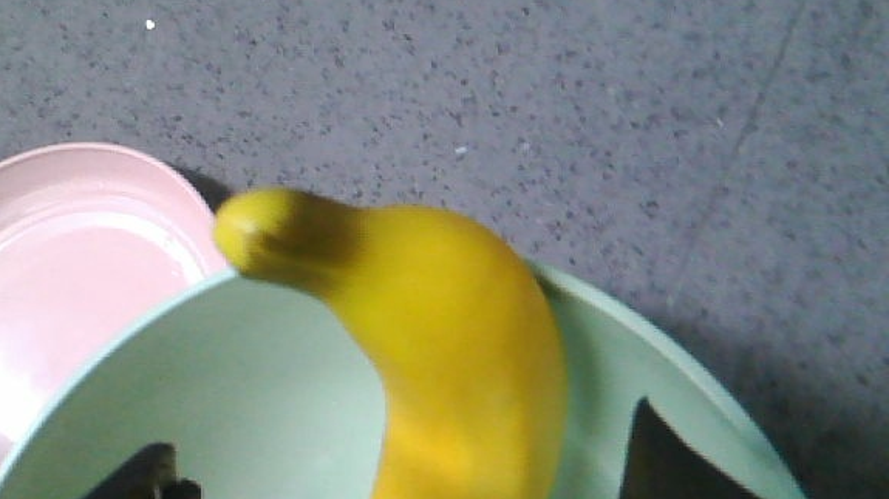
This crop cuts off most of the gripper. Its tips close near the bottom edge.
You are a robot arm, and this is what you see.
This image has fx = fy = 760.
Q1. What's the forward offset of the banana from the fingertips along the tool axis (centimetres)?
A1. 2.7

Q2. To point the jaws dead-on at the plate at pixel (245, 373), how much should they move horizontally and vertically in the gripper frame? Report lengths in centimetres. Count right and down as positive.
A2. -4.5, 2.9

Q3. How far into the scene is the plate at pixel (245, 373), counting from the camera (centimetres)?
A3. 21.7

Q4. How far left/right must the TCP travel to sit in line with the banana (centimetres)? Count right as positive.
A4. 0.5

